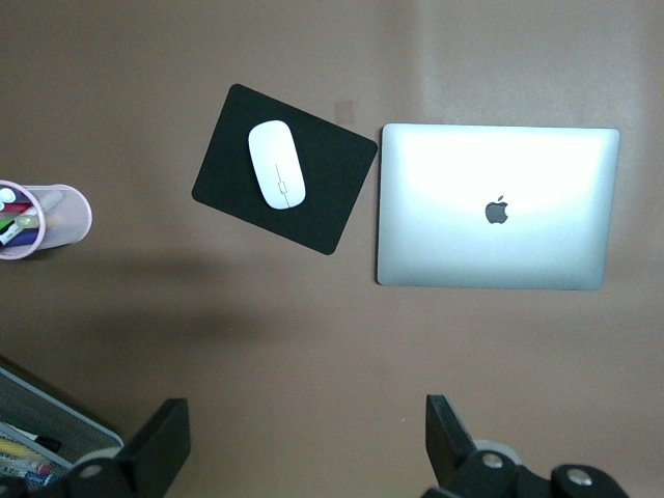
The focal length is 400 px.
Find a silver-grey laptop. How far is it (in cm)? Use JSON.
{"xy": [490, 206], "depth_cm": 52.2}
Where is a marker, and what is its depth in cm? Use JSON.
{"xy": [10, 194], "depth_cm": 42.6}
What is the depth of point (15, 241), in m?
0.460
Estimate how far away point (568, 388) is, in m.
0.566
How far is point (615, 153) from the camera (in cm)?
50.9
